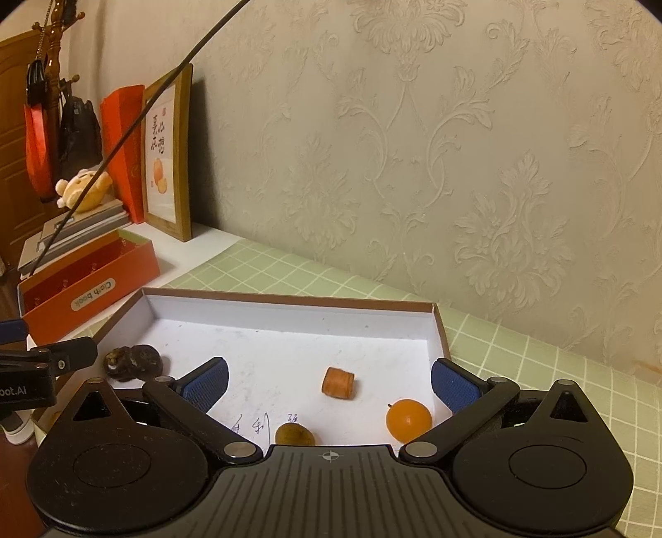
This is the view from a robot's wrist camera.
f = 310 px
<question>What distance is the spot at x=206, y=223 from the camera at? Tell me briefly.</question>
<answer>The spot at x=206, y=223 appears at a camera distance of 62.2 cm.</answer>
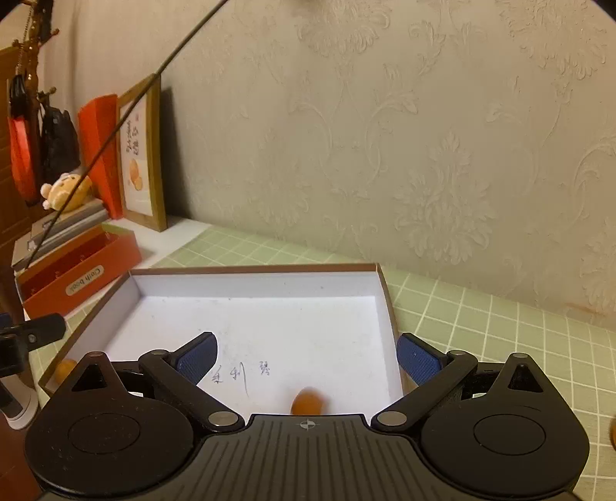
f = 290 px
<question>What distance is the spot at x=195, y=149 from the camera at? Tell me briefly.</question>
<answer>The spot at x=195, y=149 appears at a camera distance of 50.3 cm.</answer>
